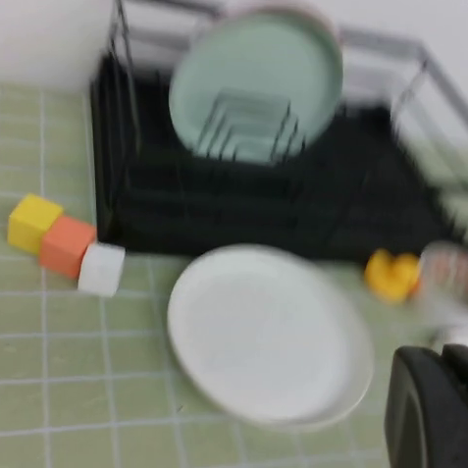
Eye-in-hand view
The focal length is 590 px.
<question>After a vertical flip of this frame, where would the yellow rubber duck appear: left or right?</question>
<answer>right</answer>
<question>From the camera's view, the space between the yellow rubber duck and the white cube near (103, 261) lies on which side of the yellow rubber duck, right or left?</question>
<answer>left</answer>
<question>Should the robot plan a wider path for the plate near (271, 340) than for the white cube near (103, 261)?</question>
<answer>yes</answer>
